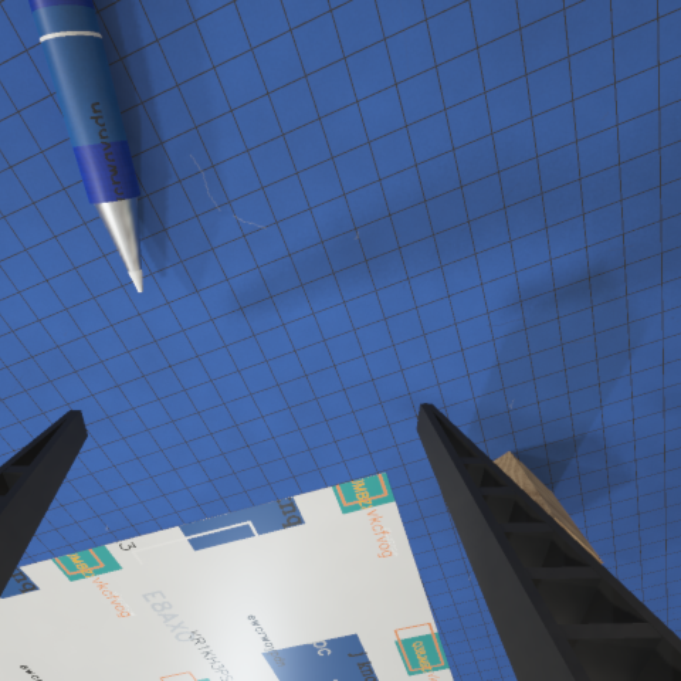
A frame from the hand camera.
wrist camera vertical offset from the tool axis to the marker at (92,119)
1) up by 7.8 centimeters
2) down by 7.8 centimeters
1
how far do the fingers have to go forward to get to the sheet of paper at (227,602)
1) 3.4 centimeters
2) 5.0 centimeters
2
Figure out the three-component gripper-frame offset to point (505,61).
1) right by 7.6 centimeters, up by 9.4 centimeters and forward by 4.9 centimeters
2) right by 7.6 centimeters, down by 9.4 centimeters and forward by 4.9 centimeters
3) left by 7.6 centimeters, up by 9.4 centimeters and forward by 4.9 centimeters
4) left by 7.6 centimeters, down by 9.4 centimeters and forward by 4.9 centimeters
1
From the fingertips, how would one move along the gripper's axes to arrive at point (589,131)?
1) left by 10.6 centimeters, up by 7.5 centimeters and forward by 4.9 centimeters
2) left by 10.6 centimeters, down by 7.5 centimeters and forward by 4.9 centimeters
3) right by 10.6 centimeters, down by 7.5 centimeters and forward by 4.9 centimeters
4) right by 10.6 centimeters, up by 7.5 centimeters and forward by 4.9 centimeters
4
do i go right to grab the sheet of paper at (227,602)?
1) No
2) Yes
1
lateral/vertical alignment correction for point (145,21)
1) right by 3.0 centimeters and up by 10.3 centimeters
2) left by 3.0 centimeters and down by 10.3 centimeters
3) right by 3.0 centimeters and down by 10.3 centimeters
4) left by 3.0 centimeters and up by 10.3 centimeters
4
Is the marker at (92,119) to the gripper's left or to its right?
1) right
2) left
2
